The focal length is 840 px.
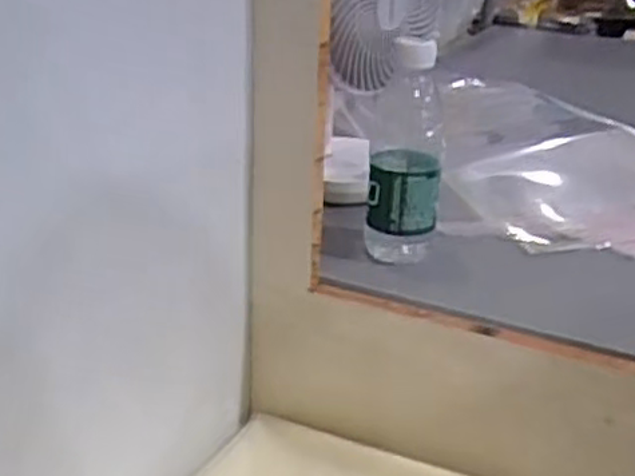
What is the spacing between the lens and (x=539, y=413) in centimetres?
58.5

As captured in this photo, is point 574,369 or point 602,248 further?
point 602,248

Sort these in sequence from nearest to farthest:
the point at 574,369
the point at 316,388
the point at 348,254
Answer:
the point at 574,369 < the point at 316,388 < the point at 348,254

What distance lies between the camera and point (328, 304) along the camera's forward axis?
0.63 meters

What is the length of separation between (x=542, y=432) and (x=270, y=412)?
0.735 feet

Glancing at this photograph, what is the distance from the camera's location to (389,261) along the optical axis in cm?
69.0

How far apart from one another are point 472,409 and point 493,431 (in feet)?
0.07

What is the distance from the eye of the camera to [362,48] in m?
0.75

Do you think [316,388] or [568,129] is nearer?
[316,388]

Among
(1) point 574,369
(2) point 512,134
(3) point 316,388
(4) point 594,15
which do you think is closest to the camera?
(1) point 574,369

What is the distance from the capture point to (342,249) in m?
0.71

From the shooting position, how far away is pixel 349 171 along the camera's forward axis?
0.81 m

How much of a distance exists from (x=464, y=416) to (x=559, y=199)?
0.32 m

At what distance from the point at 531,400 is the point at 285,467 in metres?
0.19

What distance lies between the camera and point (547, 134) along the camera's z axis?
102.9 cm

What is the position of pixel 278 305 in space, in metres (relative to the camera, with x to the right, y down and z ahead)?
(-0.030, 0.052, 0.644)

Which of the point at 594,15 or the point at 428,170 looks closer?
the point at 428,170

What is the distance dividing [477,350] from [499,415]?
4.8 centimetres

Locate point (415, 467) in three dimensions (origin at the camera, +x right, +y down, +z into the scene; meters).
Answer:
(0.073, 0.172, 0.631)

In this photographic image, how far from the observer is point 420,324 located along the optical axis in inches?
23.85

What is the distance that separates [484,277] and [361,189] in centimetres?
15.2

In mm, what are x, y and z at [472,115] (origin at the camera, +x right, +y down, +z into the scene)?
(186, -147, 1013)

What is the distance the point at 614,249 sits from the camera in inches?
28.86
